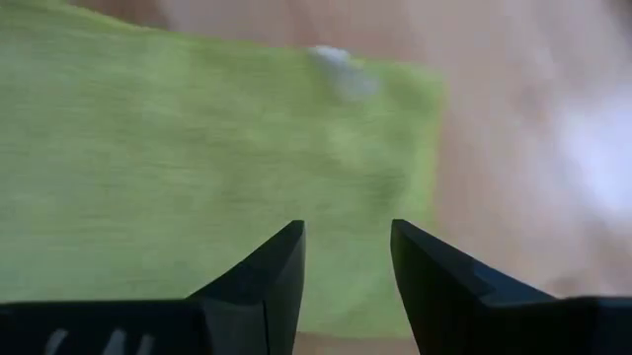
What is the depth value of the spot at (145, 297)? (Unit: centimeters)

about 15.3 centimeters

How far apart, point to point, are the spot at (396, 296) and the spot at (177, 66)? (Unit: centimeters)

about 17.9 centimeters

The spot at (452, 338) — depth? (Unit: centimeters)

about 6.6 centimeters

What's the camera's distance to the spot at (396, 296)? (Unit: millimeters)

about 183 millimeters

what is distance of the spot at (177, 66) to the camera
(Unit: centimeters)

about 17.5 centimeters

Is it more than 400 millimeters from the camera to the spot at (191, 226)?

nope

